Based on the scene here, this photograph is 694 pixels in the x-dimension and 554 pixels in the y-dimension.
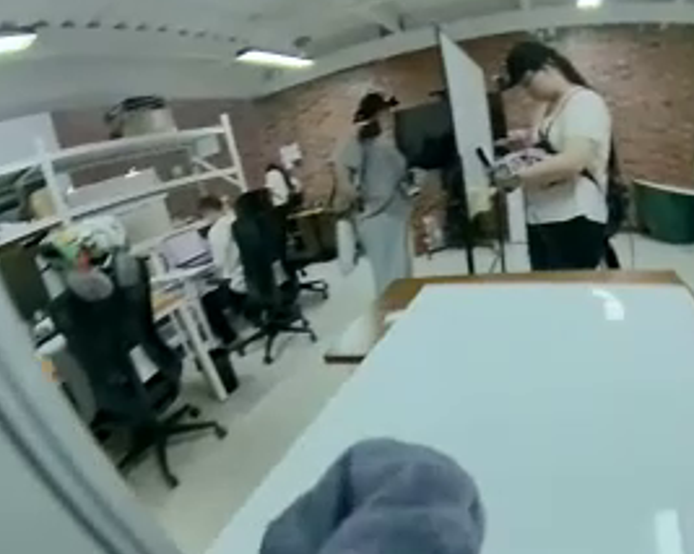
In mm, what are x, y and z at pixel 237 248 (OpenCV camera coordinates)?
(-704, -196, 2583)

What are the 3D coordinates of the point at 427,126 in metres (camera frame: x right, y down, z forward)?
(0.879, -1.750, 4.473)

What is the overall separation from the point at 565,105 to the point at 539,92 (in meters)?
0.125

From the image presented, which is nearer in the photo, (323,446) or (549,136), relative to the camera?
(323,446)

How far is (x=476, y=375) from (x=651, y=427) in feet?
0.391

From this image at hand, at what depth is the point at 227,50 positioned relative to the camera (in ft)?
13.673

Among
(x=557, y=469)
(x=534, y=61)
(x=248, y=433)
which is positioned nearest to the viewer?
(x=557, y=469)

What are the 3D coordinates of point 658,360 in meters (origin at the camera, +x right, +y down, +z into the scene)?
(0.218, 0.048, 0.220)

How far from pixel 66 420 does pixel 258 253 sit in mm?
2319

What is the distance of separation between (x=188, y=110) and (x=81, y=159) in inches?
74.95

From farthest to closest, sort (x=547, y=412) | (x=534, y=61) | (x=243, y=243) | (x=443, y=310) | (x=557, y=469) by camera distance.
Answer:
(x=243, y=243) → (x=534, y=61) → (x=443, y=310) → (x=547, y=412) → (x=557, y=469)

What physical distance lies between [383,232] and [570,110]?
1.194 metres

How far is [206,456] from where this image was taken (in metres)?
1.829

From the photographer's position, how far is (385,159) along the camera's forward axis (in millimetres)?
2261

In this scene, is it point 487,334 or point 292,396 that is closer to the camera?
point 487,334

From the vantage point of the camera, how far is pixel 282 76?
207.36 inches

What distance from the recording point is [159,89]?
3.797m

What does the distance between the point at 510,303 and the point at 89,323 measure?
1633mm

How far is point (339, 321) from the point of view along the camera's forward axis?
10.255ft

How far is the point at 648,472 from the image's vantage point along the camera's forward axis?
13.7 cm

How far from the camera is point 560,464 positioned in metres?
0.160

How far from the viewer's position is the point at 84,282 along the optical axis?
1380 millimetres

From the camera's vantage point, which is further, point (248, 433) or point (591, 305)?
point (248, 433)
